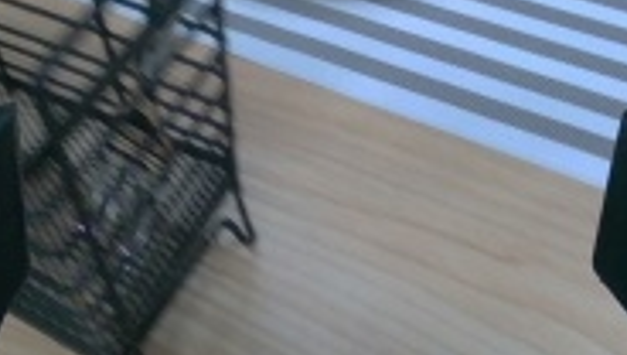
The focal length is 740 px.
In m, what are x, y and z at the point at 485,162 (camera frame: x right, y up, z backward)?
(0.067, 0.007, -0.303)

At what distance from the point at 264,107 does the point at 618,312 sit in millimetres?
154

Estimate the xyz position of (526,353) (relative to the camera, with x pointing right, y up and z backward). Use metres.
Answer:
(0.069, -0.057, -0.259)

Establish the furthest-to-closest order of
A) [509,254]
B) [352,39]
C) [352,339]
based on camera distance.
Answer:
[352,39] → [509,254] → [352,339]

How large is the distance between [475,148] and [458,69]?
0.140 ft

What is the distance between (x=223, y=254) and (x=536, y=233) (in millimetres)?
116

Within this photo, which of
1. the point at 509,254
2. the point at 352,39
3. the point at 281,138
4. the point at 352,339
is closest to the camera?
the point at 352,339

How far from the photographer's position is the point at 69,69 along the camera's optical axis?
1.035 ft

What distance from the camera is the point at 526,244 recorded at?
0.928ft

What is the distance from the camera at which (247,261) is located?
275mm

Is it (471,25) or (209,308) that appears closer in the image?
(209,308)

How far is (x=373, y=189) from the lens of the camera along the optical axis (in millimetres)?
295

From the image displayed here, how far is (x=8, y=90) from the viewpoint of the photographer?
12.37 inches

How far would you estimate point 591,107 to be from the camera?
0.320 meters

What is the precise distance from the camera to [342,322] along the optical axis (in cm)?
26.3

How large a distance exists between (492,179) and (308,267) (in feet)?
0.269

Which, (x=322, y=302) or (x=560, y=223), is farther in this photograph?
(x=560, y=223)

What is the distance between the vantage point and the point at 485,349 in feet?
0.851

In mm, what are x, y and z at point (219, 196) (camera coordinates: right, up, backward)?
(-35, -7, -277)

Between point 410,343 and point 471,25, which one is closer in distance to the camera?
point 410,343

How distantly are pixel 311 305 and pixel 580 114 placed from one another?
0.142 meters

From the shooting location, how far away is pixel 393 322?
0.865 ft

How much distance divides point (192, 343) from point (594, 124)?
0.605 ft
